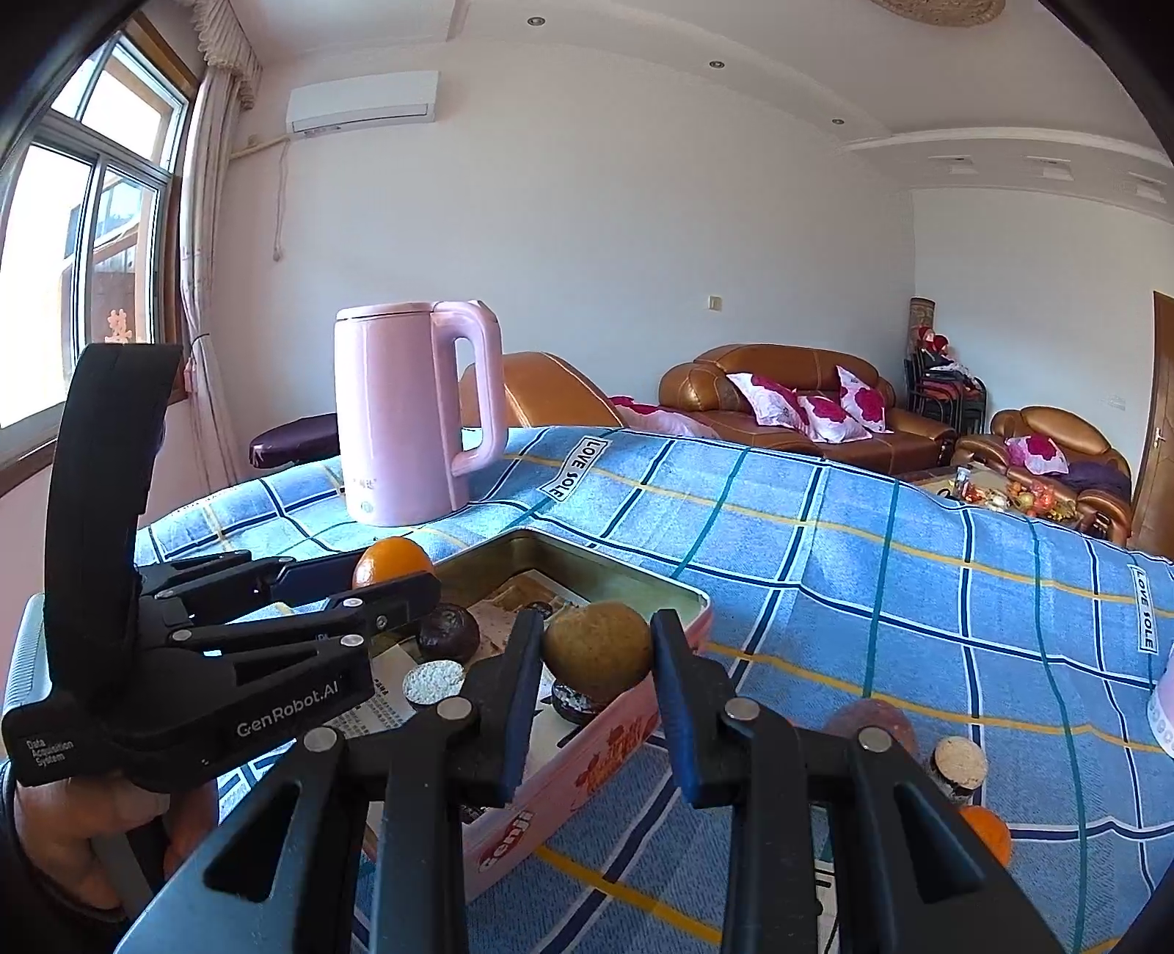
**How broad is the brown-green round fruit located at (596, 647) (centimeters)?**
2.7 centimeters, roughly.

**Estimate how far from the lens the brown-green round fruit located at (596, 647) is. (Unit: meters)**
Maybe 0.105 meters.

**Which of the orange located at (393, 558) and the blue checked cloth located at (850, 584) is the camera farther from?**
Probably the blue checked cloth.

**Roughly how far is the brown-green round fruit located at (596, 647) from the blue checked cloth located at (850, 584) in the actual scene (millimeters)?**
approx 264 millimeters

